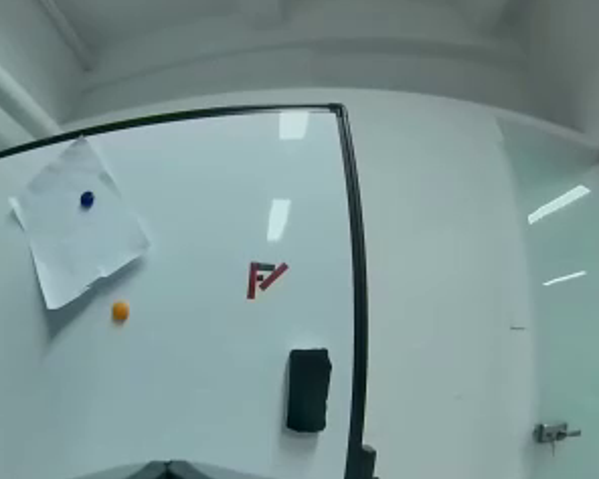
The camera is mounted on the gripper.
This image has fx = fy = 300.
- measured depth of the surface at [61, 174]: 48.0 centimeters
- the surface at [49, 324] depth value: 38.8 centimeters
- depth to the surface at [197, 243]: 47.5 centimeters
- measured depth of the surface at [328, 172]: 54.6 centimeters
- the surface at [130, 71] observed depth: 170.8 centimeters
- farther from camera (the surface at [83, 364] vs the surface at [369, 132]): the surface at [369, 132]
- estimated 3D distance, the surface at [369, 132] to the surface at [61, 174]: 132.7 centimeters
